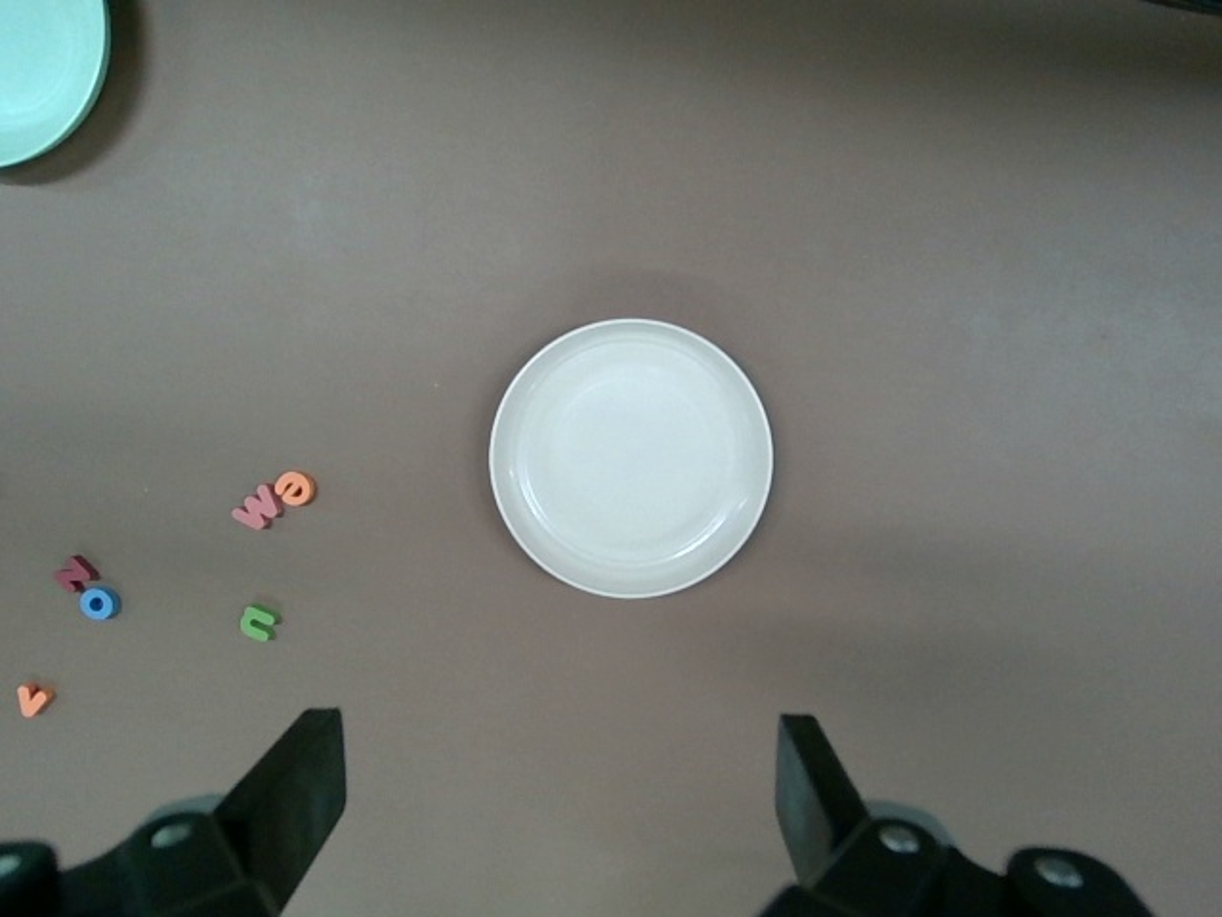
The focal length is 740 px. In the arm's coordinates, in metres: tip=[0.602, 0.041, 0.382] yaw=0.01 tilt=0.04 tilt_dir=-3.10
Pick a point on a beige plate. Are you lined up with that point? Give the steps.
Beige plate: pixel (631, 461)
Where the gripper would land: (615, 482)
Gap right in the picture ≈ 0.012 m
Gap up in the picture ≈ 0.016 m
Picture right, in the arm's axes = (cos(yaw), sin(yaw)) = (cos(0.01), sin(0.01)) = (1.000, 0.010)
Picture up, in the arm's axes = (-sin(yaw), cos(yaw)) = (-0.010, 1.000)
Move = gap right × picture right + gap up × picture up = 0.012 × (1.000, 0.010) + 0.016 × (-0.010, 1.000) = (0.012, 0.016) m
Goal = tip + move = (0.602, 0.041) + (0.012, 0.016) = (0.614, 0.057) m
Length of the move = √(0.012² + 0.016²) = 0.02000 m
Lined up (within 0.02 m)? 0.02000 ≥ 0.02, so no
